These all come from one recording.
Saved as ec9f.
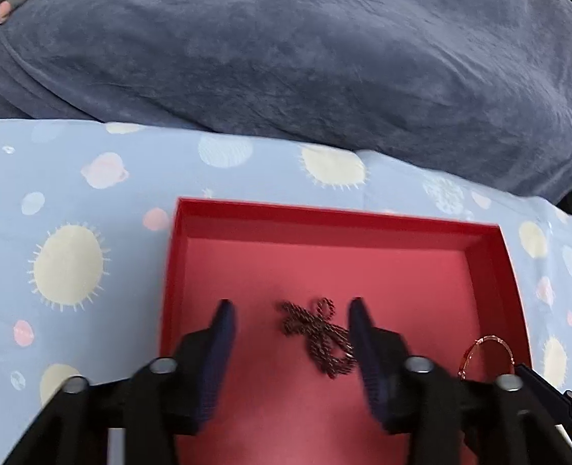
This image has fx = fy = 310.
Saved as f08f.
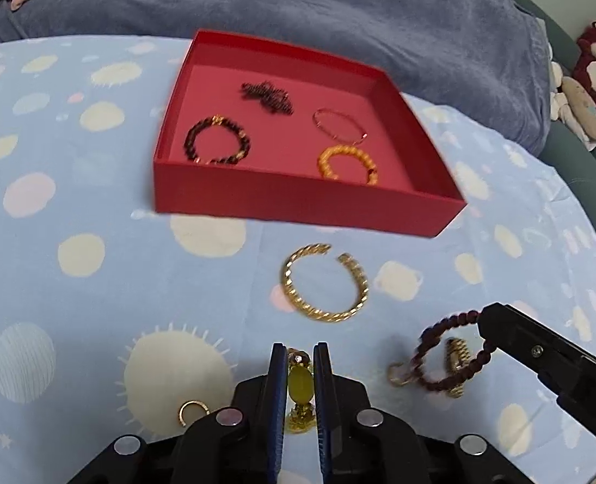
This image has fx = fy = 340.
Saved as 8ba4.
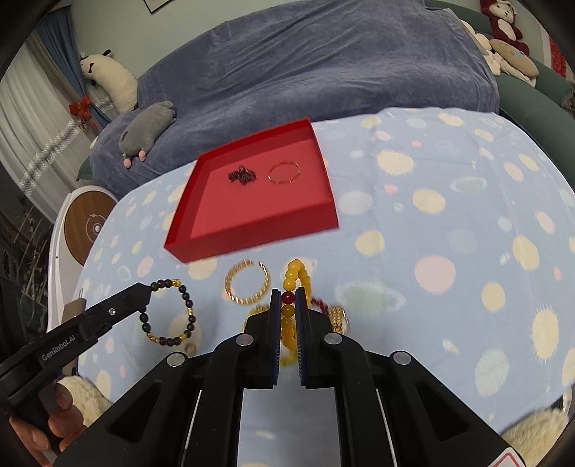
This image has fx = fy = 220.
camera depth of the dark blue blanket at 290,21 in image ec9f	50.7 cm.
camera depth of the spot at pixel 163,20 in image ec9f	47.4 cm.
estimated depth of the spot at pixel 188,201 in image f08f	21.4 cm.
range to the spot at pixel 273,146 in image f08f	29.6 cm.
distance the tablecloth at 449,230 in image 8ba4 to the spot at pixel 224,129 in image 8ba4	90.5 cm.
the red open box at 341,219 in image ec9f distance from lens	19.2 cm.
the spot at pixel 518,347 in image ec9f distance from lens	17.5 cm.
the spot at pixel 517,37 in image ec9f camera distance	66.8 cm.
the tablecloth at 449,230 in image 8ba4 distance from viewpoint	21.6 cm.
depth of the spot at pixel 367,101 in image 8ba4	71.0 cm.
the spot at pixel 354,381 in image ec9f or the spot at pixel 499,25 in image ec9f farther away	The spot at pixel 499,25 in image ec9f.
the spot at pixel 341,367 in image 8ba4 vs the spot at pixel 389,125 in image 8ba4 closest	The spot at pixel 341,367 in image 8ba4.
